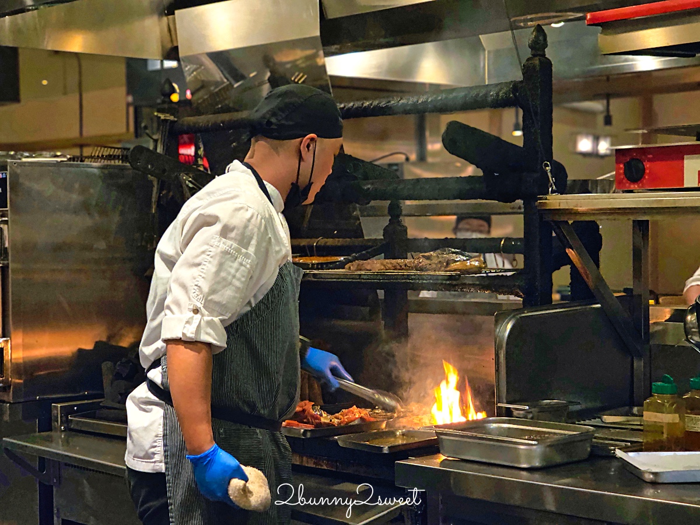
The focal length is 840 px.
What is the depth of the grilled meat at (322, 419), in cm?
275.0
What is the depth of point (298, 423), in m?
2.662
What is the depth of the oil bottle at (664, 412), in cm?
207.2
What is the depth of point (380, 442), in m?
2.400
